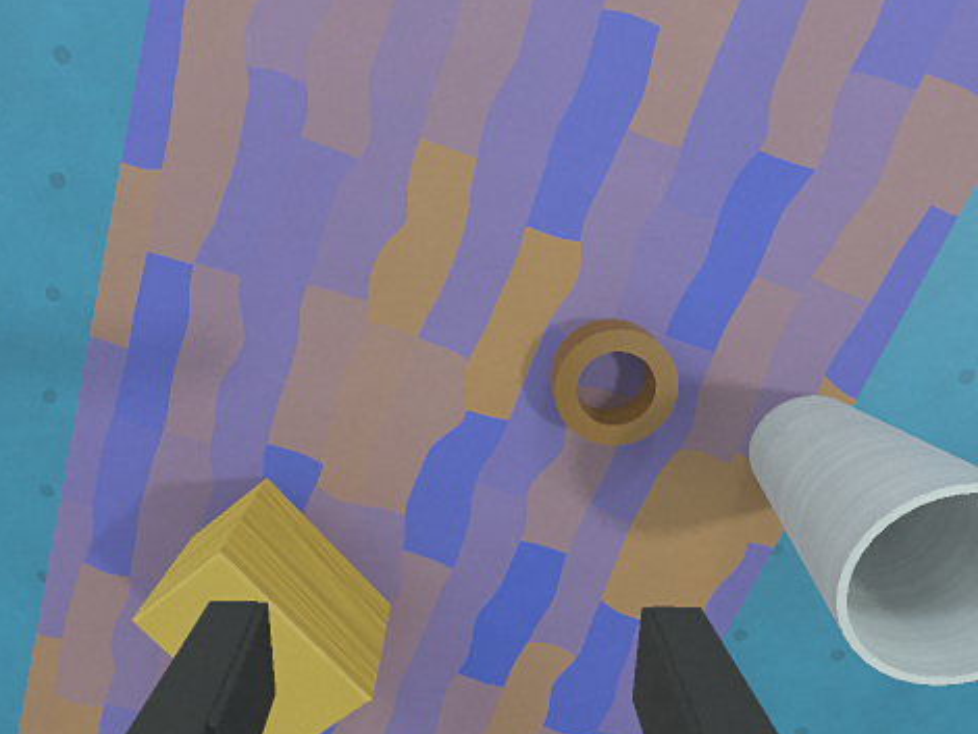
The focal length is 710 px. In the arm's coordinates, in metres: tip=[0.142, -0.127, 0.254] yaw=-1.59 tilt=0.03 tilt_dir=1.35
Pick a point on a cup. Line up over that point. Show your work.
Cup: pixel (908, 566)
Spot straight below the gripper: (470, 351)
Gap right in the picture ≈ 0.165 m
Gap up in the picture ≈ -0.063 m
Picture right, in the arm's axes = (cos(yaw), sin(yaw)) = (cos(-1.59), sin(-1.59)) = (-0.019, -1.000)
Picture up, in the arm's axes = (-sin(yaw), cos(yaw)) = (1.000, -0.019)
Move = gap right * picture right + gap up * picture up = 0.165 * (-0.019, -1.000) + (-0.063) * (1.000, -0.019) = (-0.066, -0.164) m
New position = tip + move = (0.142, -0.127) + (-0.066, -0.164) = (0.076, -0.291) m
Distance to move = sqrt((-0.066)^2 + (-0.164)^2) = 0.177 m
Already lined up (within 0.02 m)? 0.177 >= 0.02, so no
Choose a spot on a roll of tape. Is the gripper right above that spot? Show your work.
Roll of tape: pixel (635, 410)
Spot straight below the gripper: (470, 351)
Gap right in the picture ≈ 0.070 m
Gap up in the picture ≈ -0.021 m
Picture right, in the arm's axes = (cos(yaw), sin(yaw)) = (cos(-1.59), sin(-1.59)) = (-0.019, -1.000)
Picture up, in the arm's axes = (-sin(yaw), cos(yaw)) = (1.000, -0.019)
Move = gap right * picture right + gap up * picture up = 0.070 * (-0.019, -1.000) + (-0.021) * (1.000, -0.019) = (-0.022, -0.070) m
New position = tip + move = (0.142, -0.127) + (-0.022, -0.070) = (0.120, -0.197) m
Distance to move = sqrt((-0.022)^2 + (-0.070)^2) = 0.073 m
Lined up (within 0.02 m)? 0.073 >= 0.02, so no
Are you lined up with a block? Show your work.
Block: pixel (304, 610)
Spot straight below the gripper: (470, 351)
Gap right in the picture ≈ -0.065 m
Gap up in the picture ≈ -0.095 m
Picture right, in the arm's axes = (cos(yaw), sin(yaw)) = (cos(-1.59), sin(-1.59)) = (-0.019, -1.000)
Picture up, in the arm's axes = (-sin(yaw), cos(yaw)) = (1.000, -0.019)
Move = gap right * picture right + gap up * picture up = -0.065 * (-0.019, -1.000) + (-0.095) * (1.000, -0.019) = (-0.094, 0.067) m
New position = tip + move = (0.142, -0.127) + (-0.094, 0.067) = (0.048, -0.060) m
Distance to move = sqrt((-0.094)^2 + 0.067^2) = 0.115 m
Lined up (within 0.02 m)? 0.115 >= 0.02, so no
